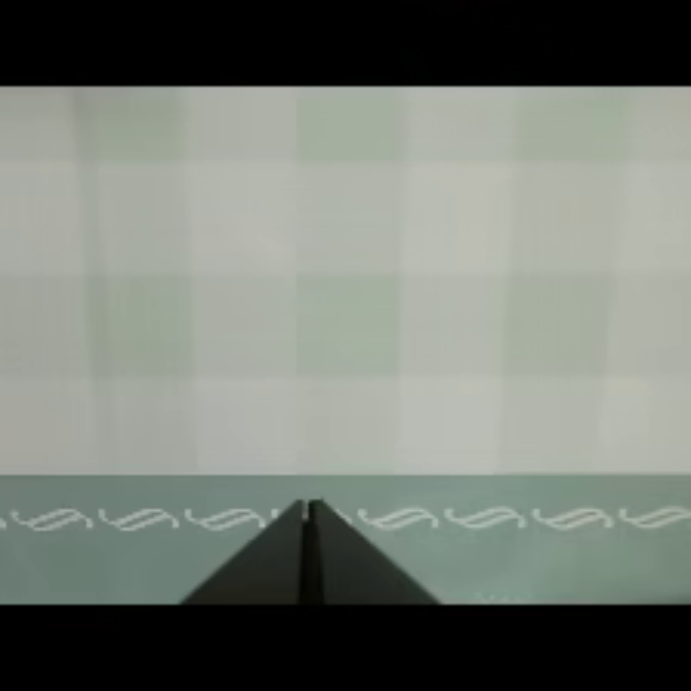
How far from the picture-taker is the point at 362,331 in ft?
0.920

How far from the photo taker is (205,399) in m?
0.284

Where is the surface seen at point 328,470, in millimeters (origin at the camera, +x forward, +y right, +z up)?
(295, 12, -36)

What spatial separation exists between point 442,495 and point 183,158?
170 millimetres

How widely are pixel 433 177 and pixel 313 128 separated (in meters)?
0.048

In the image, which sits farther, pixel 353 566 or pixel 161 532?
pixel 161 532

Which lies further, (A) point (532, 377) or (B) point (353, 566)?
(A) point (532, 377)

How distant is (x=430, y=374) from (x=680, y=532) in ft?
0.430

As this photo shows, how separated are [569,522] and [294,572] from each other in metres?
0.192

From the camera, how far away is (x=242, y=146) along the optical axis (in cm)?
26.0

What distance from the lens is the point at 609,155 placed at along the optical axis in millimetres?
264

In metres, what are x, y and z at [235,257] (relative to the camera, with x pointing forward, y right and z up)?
(0.272, -0.025, 0.049)

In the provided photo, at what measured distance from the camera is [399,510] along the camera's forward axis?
0.300 m

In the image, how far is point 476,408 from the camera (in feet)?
0.947

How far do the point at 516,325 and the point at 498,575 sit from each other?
0.110 metres

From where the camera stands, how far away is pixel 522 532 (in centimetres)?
30.4

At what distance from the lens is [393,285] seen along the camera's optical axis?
276 mm

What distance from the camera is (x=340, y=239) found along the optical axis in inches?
10.67

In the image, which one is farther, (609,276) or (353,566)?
(609,276)

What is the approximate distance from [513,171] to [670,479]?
0.146 m

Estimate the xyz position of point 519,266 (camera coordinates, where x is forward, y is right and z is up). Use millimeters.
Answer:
(277, 86, 46)
